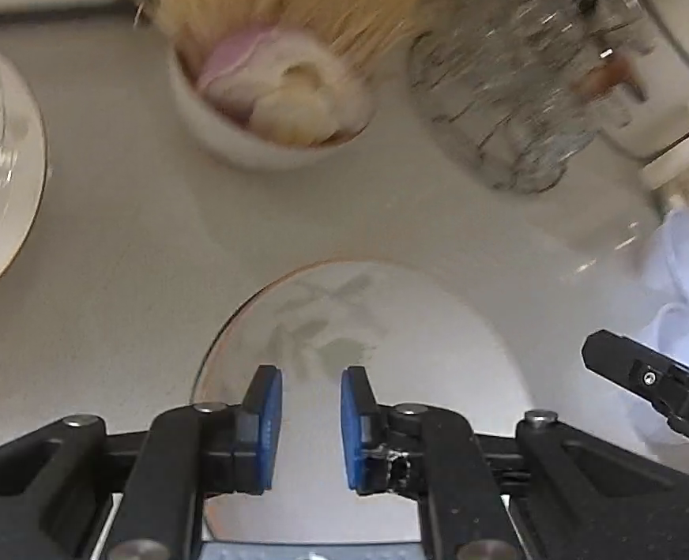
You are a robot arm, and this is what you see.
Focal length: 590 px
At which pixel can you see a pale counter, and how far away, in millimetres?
(126, 252), 285 millimetres

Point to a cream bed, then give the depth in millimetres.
no cream bed in view

